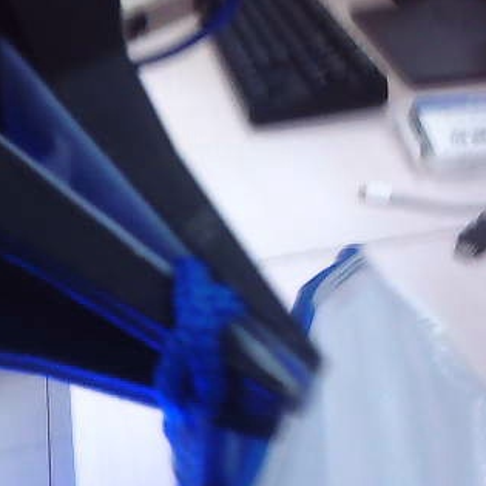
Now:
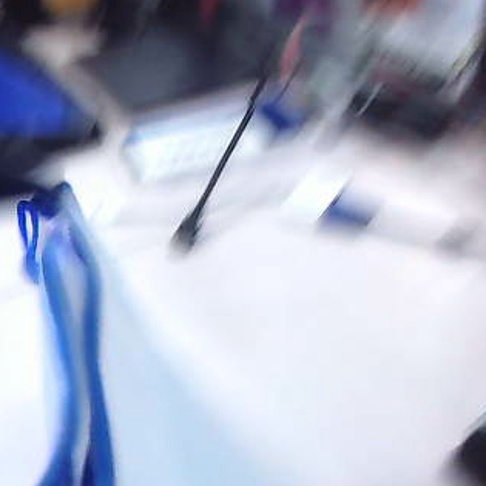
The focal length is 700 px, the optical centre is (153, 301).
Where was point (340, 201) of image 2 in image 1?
out of view
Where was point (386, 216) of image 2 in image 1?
out of view
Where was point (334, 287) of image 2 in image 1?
out of view
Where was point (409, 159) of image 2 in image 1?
out of view
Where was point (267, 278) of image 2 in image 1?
out of view
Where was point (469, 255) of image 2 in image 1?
out of view
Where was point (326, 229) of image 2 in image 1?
out of view
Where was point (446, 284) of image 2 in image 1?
out of view
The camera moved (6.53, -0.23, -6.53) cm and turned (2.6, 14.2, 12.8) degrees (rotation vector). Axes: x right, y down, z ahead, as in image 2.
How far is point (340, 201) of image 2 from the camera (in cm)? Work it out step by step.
Match in image 1: out of view, so can't triangulate
Estimated depth ≈ 63.8 cm
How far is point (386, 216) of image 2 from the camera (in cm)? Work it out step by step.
Match in image 1: out of view, so can't triangulate
Estimated depth ≈ 63.1 cm
